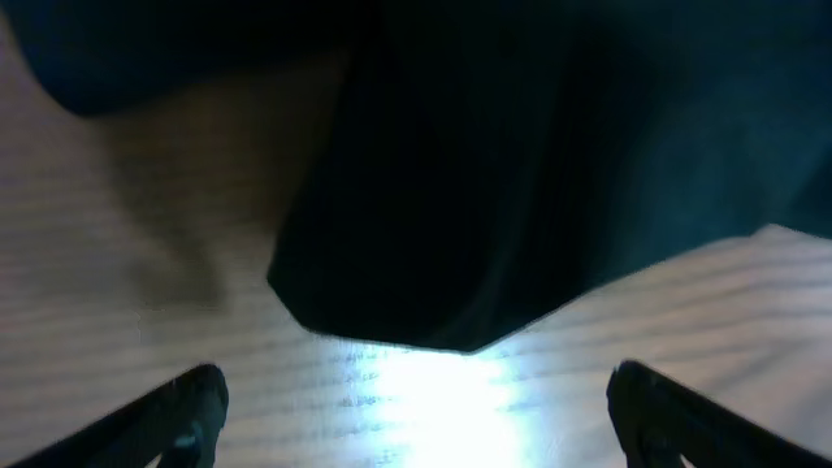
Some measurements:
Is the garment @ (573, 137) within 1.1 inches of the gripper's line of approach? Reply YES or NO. NO
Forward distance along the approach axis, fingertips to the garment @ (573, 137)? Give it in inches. 1.7
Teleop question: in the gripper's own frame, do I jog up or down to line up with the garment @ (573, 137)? up
